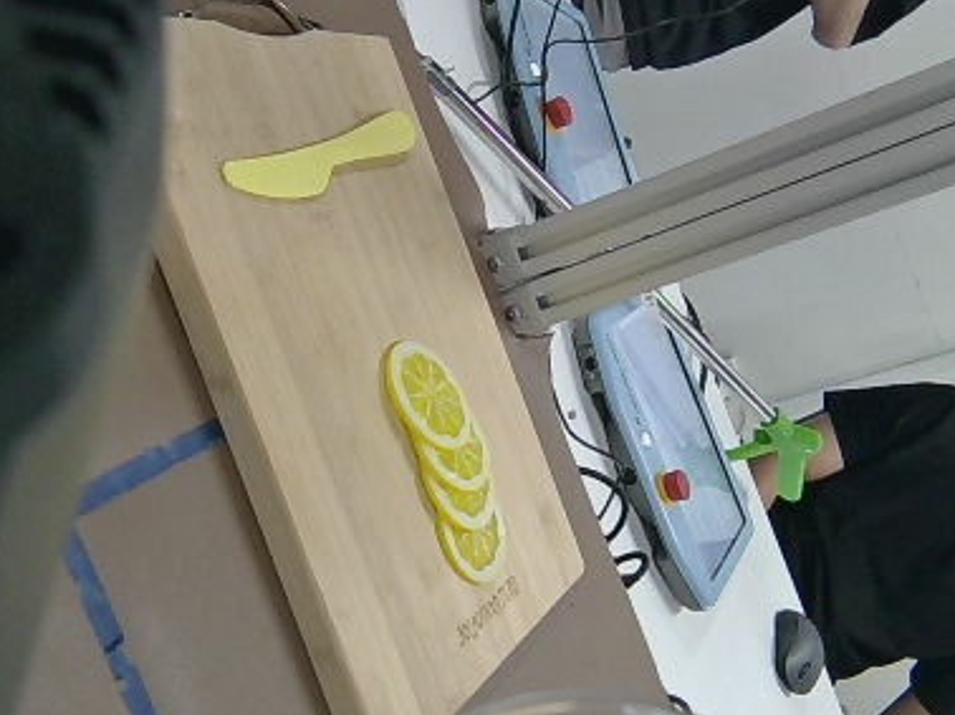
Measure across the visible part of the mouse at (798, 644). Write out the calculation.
Real size ≈ 8.8 cm
Endpoints: (798, 612), (798, 693)
Size in the image = 693 - 612 = 81 px
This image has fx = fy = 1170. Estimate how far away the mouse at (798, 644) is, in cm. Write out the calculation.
Distance from the camera = focal length × real size / size in the image = 1170 × 8.8 / 81 = 127.1 cm
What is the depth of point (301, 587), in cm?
47.0
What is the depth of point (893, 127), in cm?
60.6
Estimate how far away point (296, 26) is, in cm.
59.6
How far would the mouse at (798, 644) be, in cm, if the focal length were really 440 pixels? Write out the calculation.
Distance from the camera = focal length × real size / size in the image = 440 × 8.8 / 81 = 47.8 cm
